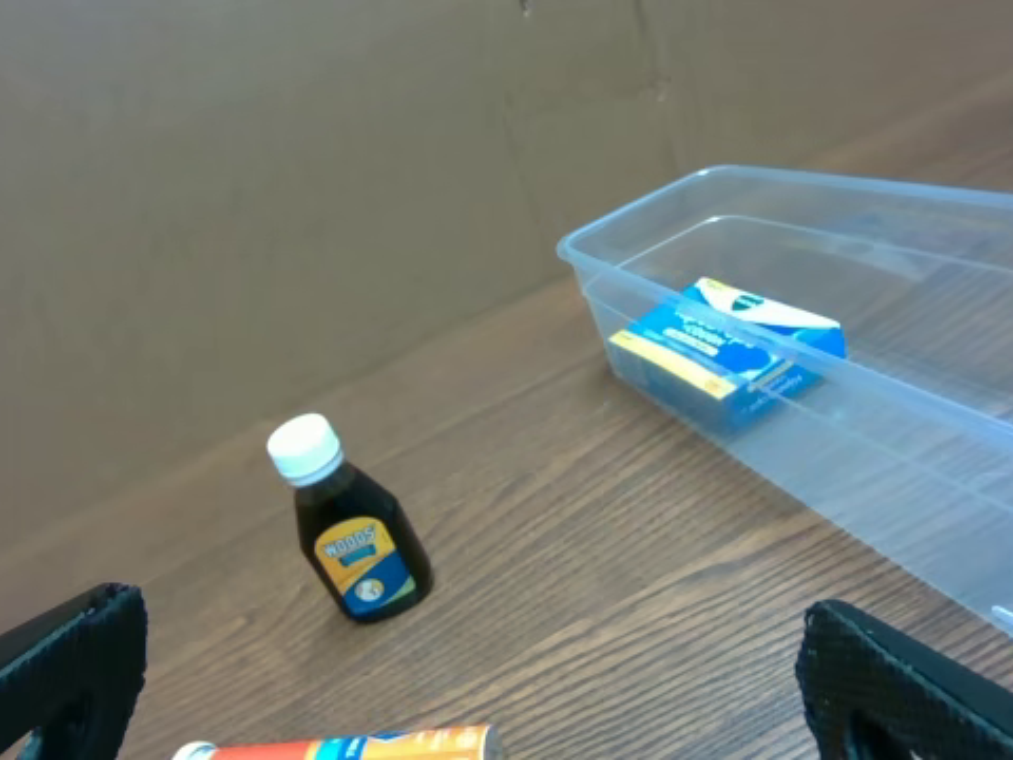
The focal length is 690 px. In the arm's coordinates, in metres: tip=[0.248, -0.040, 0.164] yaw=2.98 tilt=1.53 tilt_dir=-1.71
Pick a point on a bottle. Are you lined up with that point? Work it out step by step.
Bottle: pixel (364, 549)
Going straight down, the gripper lands: below the picture
Gap right in the picture ~ -0.100 m
Gap up in the picture ~ 0.180 m
Picture right, in the arm's axes = (cos(yaw), sin(yaw)) = (cos(2.98), sin(2.98)) = (-0.987, 0.161)
Picture up, in the arm's axes = (-sin(yaw), cos(yaw)) = (-0.161, -0.987)
Move = gap right * picture right + gap up * picture up = -0.100 * (-0.987, 0.161) + 0.180 * (-0.161, -0.987) = (0.070, -0.194) m
Target = tip + move = (0.248, -0.040) + (0.070, -0.194) = (0.318, -0.234) m
Length of the move = sqrt(0.070**2 + (-0.194)**2) = 0.206 m
Lined up (within 0.02 m)? 0.206 >= 0.02, so no
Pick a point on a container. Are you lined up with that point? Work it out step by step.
Container: pixel (959, 444)
Going straight down, the gripper lands: below the picture
Gap right in the picture ~ 0.126 m
Gap up in the picture ~ 0.106 m
Picture right, in the arm's axes = (cos(yaw), sin(yaw)) = (cos(2.98), sin(2.98)) = (-0.987, 0.161)
Picture up, in the arm's axes = (-sin(yaw), cos(yaw)) = (-0.161, -0.987)
Move = gap right * picture right + gap up * picture up = 0.126 * (-0.987, 0.161) + 0.106 * (-0.161, -0.987) = (-0.141, -0.084) m
Target = tip + move = (0.248, -0.040) + (-0.141, -0.084) = (0.107, -0.124) m
Length of the move = sqrt((-0.141)**2 + (-0.084)**2) = 0.164 m
Lined up (within 0.02 m)? 0.164 >= 0.02, so no
